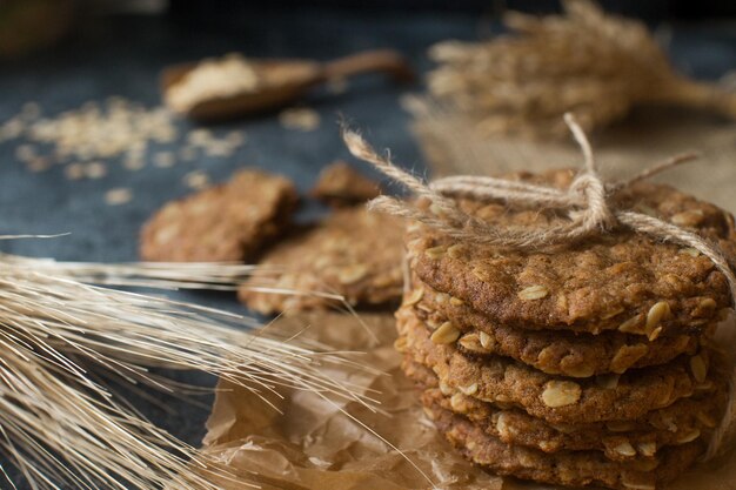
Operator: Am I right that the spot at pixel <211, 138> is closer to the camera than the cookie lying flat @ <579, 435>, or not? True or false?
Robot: false
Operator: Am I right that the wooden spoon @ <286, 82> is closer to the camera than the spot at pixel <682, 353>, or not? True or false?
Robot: false
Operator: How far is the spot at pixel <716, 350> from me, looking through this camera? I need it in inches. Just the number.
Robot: 13.8
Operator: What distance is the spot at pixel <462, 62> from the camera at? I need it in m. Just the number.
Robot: 0.550
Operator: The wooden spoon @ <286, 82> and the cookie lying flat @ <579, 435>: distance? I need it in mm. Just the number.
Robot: 291
